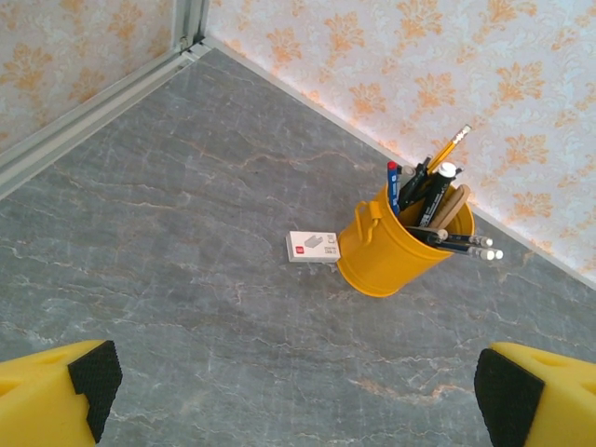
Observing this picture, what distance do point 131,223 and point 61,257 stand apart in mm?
66

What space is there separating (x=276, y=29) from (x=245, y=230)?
31.2 centimetres

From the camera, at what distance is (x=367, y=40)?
0.475m

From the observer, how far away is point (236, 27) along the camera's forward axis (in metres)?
0.543

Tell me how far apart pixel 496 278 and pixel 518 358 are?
45.9cm

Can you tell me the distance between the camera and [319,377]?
339 mm

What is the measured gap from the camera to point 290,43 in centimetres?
52.3

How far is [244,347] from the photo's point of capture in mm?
330

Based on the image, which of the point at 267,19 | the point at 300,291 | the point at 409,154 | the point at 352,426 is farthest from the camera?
the point at 409,154

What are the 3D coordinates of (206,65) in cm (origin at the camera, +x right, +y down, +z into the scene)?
(-12.1, -22.1, 50.6)

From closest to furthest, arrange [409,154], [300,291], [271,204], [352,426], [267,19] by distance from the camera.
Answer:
1. [352,426]
2. [300,291]
3. [271,204]
4. [267,19]
5. [409,154]

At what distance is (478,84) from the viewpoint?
0.454 m

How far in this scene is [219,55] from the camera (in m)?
0.527

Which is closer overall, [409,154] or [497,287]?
[497,287]

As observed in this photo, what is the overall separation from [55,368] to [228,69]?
0.510 m

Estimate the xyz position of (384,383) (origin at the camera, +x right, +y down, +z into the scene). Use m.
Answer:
(0.089, 0.155, 0.357)

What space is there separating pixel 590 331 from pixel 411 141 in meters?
0.355

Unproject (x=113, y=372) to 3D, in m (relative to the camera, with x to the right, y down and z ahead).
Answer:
(-0.048, 0.039, 0.096)

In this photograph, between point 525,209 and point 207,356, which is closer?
point 207,356

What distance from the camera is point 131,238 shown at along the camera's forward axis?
1.139 ft

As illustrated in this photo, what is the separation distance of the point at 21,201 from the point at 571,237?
694 mm

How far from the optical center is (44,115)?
41.9 cm

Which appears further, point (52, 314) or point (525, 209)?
point (525, 209)
